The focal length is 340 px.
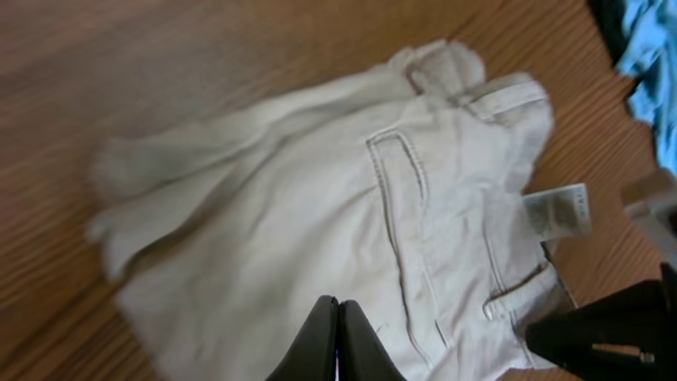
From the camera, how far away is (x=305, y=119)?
226mm

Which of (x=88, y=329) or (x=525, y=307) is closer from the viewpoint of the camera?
(x=88, y=329)

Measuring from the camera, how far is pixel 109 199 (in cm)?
18.4

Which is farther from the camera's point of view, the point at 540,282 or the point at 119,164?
the point at 540,282

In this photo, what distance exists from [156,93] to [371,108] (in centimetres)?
13.5

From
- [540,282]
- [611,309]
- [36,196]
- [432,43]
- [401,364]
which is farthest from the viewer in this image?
[540,282]

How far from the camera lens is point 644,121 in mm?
379

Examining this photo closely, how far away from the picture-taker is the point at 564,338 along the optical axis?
0.207 m

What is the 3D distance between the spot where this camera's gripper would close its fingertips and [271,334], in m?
0.135

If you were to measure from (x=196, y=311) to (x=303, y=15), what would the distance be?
0.196 meters

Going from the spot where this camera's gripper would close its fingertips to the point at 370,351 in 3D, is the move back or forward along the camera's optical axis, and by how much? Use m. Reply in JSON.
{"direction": "back", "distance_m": 0.032}

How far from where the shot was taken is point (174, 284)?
195mm

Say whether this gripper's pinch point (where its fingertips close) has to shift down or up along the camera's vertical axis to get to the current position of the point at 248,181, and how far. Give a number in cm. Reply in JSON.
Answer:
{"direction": "up", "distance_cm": 4.0}

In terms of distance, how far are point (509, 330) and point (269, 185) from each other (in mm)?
222

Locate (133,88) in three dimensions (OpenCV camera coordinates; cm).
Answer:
(-11.3, -5.7, 18.6)

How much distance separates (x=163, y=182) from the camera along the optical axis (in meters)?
0.194

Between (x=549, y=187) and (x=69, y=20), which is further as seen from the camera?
(x=549, y=187)

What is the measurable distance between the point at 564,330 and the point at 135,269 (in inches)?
10.02

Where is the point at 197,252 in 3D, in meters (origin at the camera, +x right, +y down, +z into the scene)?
(-0.083, 0.035, 0.199)

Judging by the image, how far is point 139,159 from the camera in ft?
0.619

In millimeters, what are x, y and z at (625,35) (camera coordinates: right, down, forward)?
(285, -156, 340)

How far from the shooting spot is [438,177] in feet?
0.817

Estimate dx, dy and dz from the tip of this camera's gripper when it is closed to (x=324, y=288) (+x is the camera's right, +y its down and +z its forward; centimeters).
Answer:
(-1.0, 2.9, 12.9)

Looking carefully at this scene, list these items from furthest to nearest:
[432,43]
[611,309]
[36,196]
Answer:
1. [432,43]
2. [611,309]
3. [36,196]

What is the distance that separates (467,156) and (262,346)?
193 millimetres

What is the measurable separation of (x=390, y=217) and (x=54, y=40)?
8.43 inches

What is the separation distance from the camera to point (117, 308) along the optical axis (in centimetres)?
18.7
